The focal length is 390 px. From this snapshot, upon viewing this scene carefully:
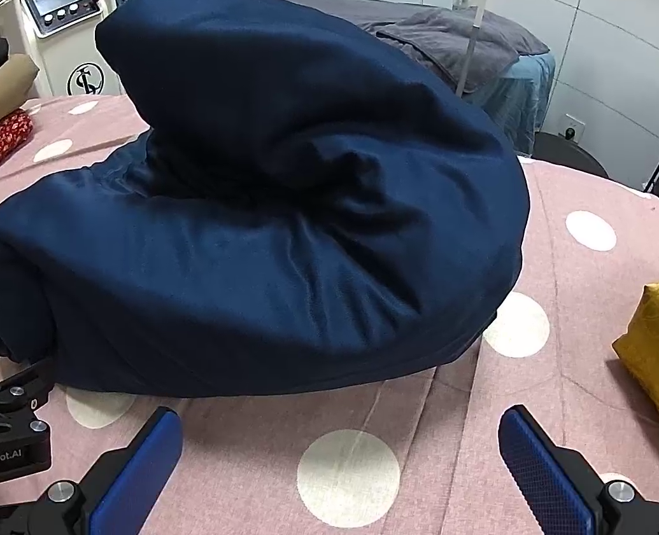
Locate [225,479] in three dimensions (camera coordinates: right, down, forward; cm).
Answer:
(-7.1, 14.1, 22.9)

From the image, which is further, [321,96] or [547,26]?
[547,26]

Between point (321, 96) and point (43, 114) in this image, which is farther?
point (43, 114)

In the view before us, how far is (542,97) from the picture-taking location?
899 millimetres

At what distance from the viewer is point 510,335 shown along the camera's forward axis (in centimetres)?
30.3

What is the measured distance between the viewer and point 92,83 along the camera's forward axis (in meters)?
0.997

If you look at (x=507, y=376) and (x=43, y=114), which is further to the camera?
(x=43, y=114)

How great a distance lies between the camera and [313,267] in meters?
0.201

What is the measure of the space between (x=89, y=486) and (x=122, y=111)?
0.697 metres

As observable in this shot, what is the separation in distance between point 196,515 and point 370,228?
0.213 metres

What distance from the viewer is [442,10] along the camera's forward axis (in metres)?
0.814

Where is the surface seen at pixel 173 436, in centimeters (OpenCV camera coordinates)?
(-4.8, 5.0, 10.4)

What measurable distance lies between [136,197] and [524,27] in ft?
4.667

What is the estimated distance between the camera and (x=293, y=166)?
0.684 feet

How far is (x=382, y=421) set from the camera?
259mm

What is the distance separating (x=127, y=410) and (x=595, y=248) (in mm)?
492

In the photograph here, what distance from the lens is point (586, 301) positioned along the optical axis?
0.325m

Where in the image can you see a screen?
[53, 5]
